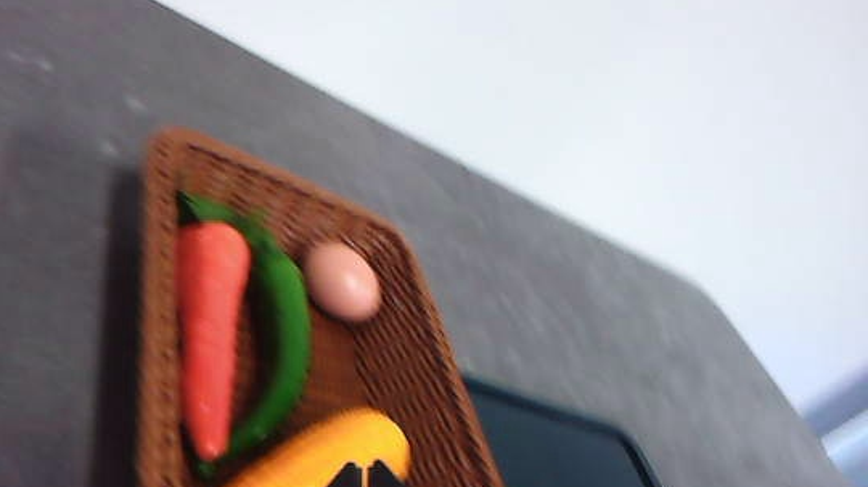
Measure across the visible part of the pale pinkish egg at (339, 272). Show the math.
Actual span ≈ 5.5 cm
Edges: (329, 243), (356, 322)
Span in pixels = sqrt((356 - 329)^2 + (322 - 243)^2) = 83 px
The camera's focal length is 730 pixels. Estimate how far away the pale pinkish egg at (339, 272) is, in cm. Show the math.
Depth = focal length * actual span / span in pixels = 730 * 5.5 / 83 = 48.4 cm
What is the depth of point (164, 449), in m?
0.275
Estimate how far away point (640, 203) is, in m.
1.040
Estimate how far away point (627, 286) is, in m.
0.982
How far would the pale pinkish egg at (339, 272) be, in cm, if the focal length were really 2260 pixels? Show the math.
Depth = focal length * actual span / span in pixels = 2260 * 5.5 / 83 = 149.8 cm
